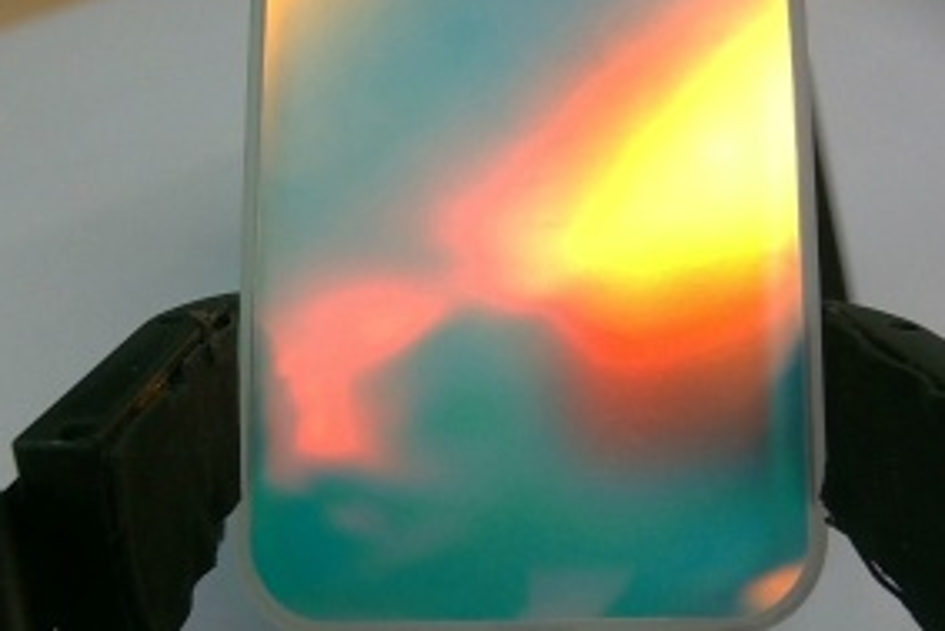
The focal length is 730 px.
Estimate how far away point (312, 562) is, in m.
0.084
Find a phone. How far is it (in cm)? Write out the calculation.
Position in the image: (532, 425)
Edges: (245, 277), (813, 277)
Size in the image = 813 − 245 = 568 px
True size ≈ 6.6 cm
Distance from the camera = focal length × true size / size in the image = 730 × 6.6 / 568 = 8.5 cm
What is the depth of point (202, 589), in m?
0.167
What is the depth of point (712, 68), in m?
0.084
